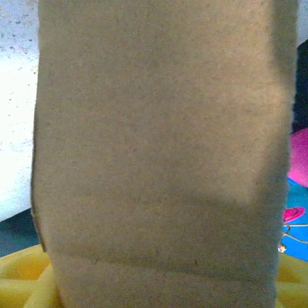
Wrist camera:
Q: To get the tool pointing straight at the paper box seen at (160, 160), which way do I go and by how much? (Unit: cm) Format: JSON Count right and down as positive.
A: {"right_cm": 0.2, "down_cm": -4.7}
